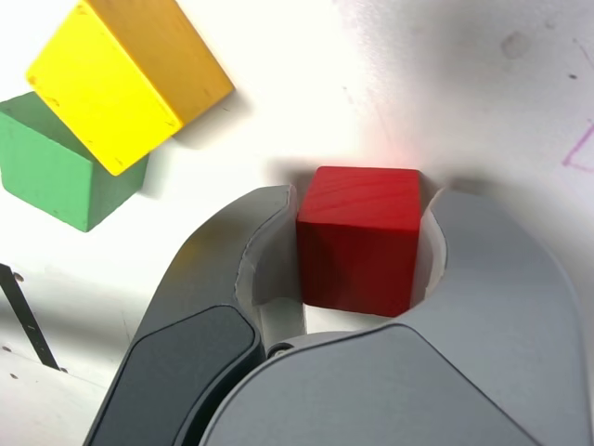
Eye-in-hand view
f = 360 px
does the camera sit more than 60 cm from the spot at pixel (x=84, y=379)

No.

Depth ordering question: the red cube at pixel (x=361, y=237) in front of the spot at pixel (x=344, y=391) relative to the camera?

No.

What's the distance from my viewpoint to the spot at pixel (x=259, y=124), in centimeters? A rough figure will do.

Maybe 15 cm.

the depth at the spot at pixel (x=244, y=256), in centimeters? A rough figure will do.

9 cm from the camera.

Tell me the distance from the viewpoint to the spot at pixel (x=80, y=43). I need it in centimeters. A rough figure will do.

The camera is 10 cm from the spot at pixel (x=80, y=43).

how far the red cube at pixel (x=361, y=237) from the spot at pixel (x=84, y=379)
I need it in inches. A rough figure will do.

They're about 14 in apart.

